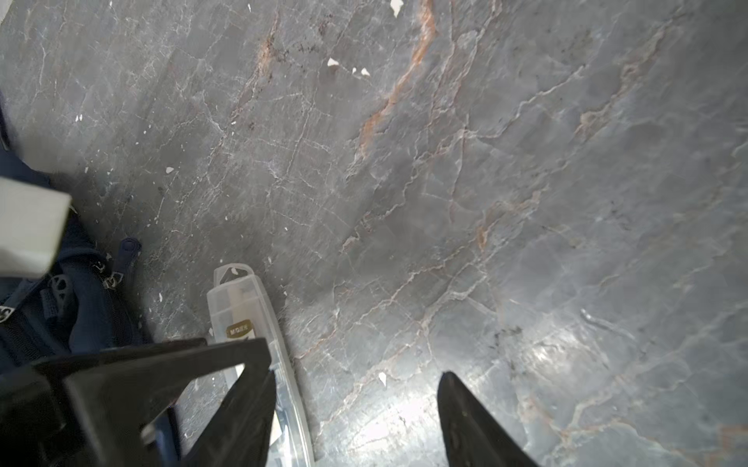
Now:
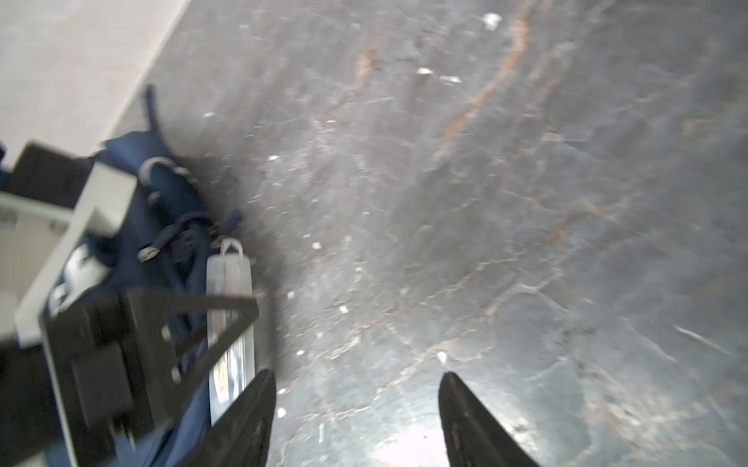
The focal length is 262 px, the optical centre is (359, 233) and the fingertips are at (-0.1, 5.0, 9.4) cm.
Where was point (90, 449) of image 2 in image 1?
out of view
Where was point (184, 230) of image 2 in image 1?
[55, 274]
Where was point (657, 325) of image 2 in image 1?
[573, 317]
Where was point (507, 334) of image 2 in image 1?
[443, 345]
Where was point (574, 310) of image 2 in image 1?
[501, 312]
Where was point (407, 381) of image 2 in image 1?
[350, 410]
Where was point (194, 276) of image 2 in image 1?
[81, 330]
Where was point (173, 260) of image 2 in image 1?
[46, 314]
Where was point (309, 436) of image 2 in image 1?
out of view
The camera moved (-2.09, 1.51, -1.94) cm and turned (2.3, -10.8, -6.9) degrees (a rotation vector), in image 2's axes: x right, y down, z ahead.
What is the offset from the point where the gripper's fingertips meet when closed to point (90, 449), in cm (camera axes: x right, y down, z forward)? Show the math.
Match in image 1: out of view, so can't triangulate
Depth ~ 10.1 cm
Right of the camera ~ -10.4 cm
Down from the camera ~ 7.9 cm
From the fingertips = (right, down, depth) - fingertips = (-10.4, 7.9, 10.1) - (-0.1, 5.0, 9.4) = (-10.3, 2.9, 0.7) cm
Is that point where the fingertips would close? no
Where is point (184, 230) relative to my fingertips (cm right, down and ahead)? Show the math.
Match in image 1: (55, 274)
Lens distortion: small
With the camera's turn undone = (55, 274) rotated by (-2.3, 10.8, 6.9) degrees = (147, 249)
Parallax in x = 147 - 184 = -37 px
Pixels from centre = 147 - 359 = -212 px
Depth = (focal length * move right - pixels from centre * move ahead) / parallax = (262 * (-2.09) - (-212) * (-1.94)) / (-37) = (-547.58 - 411.28) / (-37) = -958.86 / (-37) = 25.9 cm
Right of the camera = (x - centre x) * depth / focal length = (184 - 359) * 25.9 / 262 = -17.3 cm
Down from the camera = (y - centre y) * depth / focal length = (230 - 233) * 25.9 / 262 = -0.3 cm
From the fingertips = (right, down, depth) - fingertips = (-17.3, -0.3, 25.9) - (-0.1, 5.0, 9.4) = (-17.2, -5.3, 16.5) cm
Is that point where the fingertips would close? no
